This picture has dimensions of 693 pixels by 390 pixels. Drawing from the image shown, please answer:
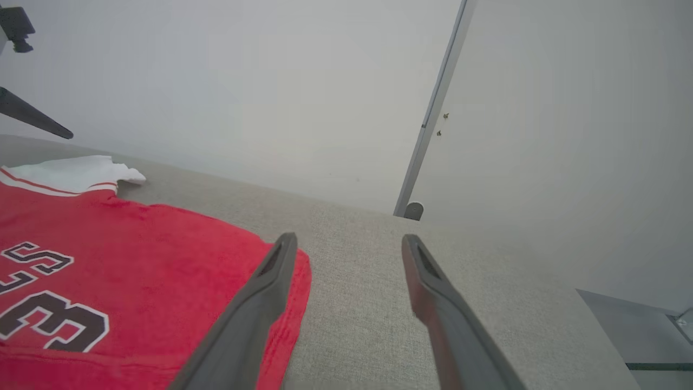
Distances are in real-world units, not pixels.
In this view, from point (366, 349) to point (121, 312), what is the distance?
20.5cm

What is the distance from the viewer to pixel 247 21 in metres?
0.465

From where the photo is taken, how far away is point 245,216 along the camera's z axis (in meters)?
0.341

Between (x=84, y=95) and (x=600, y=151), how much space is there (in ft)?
3.909

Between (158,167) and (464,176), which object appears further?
(464,176)

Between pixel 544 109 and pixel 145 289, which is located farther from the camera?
pixel 544 109

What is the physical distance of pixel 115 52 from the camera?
1.687 ft

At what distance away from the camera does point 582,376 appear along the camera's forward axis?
0.242 meters

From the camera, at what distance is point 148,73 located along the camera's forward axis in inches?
20.89

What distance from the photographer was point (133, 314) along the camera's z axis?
0.211m

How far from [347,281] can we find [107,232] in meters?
0.262

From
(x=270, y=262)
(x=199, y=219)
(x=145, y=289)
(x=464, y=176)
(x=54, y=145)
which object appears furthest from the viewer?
(x=464, y=176)

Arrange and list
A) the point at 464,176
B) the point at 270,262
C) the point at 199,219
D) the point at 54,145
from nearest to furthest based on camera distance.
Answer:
the point at 270,262, the point at 199,219, the point at 54,145, the point at 464,176

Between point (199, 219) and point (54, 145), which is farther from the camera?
point (54, 145)

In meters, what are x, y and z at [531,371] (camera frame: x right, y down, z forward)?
(0.170, 0.162, 0.237)

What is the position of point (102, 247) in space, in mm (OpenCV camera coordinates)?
(-245, 52, 259)

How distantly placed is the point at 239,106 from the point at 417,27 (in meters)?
0.371

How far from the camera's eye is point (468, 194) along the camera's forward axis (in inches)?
27.76

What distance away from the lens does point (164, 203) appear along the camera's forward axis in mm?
335

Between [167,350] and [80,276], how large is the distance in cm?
11.8

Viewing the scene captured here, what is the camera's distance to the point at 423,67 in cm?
47.7

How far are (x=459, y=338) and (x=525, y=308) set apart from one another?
1.011ft

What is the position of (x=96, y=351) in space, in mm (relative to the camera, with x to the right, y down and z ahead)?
(-182, 114, 184)
